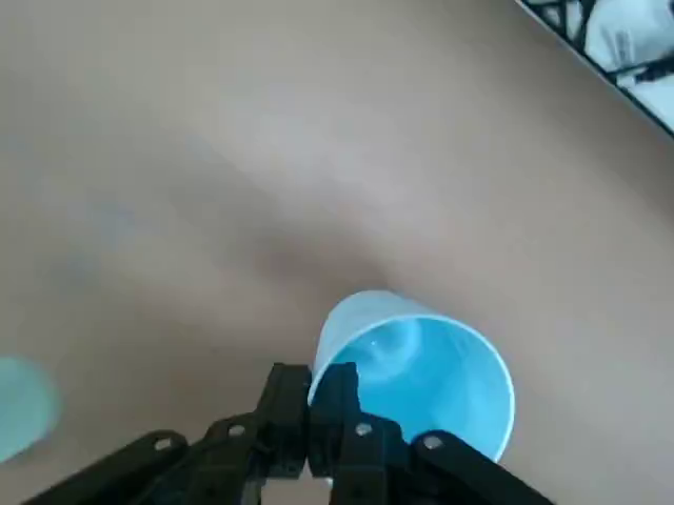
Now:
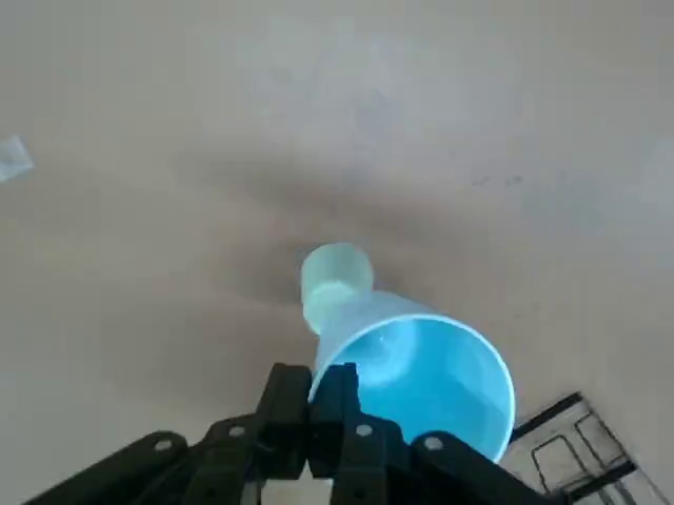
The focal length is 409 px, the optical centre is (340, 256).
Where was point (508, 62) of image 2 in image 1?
[284, 223]
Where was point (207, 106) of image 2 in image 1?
out of view
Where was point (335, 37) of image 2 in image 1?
[93, 123]
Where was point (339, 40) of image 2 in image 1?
[97, 128]
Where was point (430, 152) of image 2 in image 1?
[169, 290]
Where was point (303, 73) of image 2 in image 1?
[44, 148]
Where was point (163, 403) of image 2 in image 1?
out of view
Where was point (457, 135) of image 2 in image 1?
[207, 282]
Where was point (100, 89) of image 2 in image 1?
out of view
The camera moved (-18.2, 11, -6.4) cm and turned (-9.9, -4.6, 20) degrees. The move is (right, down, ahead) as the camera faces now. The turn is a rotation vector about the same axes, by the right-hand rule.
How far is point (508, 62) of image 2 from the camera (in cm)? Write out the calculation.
Same point in image 1: (284, 223)
Lens distortion: small
With the camera's turn undone = (284, 223) rotated by (9.9, 4.6, -20) degrees = (295, 168)
Parallax in x = 295 - 508 = -213 px
Pixels from centre = 295 - 340 = -45 px
Depth = (focal length * move right - pixels from centre * move ahead) / parallax = (409 * (-18.2) - (-45) * (-6.4)) / (-213) = (-7443.8 - 288) / (-213) = -7731.8 / (-213) = 36.3 cm
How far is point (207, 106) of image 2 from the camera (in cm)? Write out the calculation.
Same point in image 1: out of view, so can't triangulate
Depth by eye: about 37.2 cm
